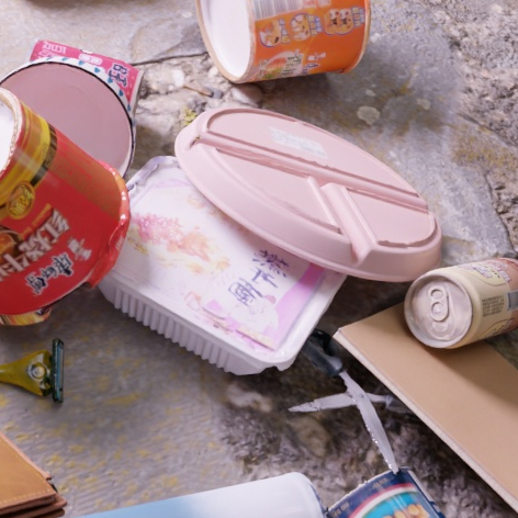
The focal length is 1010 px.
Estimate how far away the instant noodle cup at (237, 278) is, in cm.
73.9
